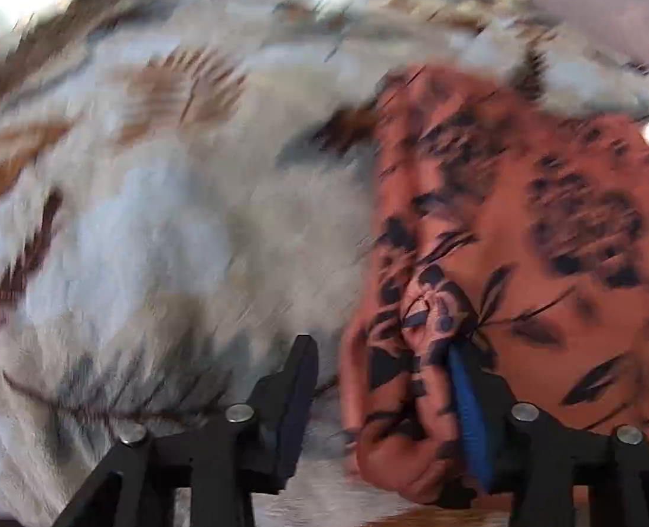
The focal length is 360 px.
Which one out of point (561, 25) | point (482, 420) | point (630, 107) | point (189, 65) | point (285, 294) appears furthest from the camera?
point (561, 25)

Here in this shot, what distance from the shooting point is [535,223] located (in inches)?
5.62

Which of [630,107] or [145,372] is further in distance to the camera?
[630,107]

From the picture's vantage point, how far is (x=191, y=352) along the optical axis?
14.4 centimetres

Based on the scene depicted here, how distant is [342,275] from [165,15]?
394 mm

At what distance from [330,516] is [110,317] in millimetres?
129

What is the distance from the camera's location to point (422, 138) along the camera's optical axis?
171 millimetres

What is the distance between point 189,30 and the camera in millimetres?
304

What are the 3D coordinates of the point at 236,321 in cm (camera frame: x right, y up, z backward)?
(-3.9, -2.5, -15.3)

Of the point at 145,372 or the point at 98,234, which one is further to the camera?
the point at 98,234

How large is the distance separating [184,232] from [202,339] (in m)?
0.053

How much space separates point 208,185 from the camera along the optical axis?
18.2cm

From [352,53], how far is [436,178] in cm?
20.0

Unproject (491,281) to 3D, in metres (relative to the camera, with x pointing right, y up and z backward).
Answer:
(0.061, -0.007, -0.124)

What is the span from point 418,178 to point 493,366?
3.51 inches

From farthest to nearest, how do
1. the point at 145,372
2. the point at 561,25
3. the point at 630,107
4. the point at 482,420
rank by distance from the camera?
1. the point at 561,25
2. the point at 630,107
3. the point at 145,372
4. the point at 482,420

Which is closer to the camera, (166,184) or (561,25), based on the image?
(166,184)

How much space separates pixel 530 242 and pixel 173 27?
1.298ft

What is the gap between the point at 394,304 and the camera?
12.7 cm

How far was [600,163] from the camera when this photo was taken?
0.172m

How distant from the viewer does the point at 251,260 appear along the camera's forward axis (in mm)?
168

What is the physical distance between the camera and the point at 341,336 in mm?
155

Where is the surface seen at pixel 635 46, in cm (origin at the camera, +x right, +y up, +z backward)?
(50.0, 36.5, -35.0)
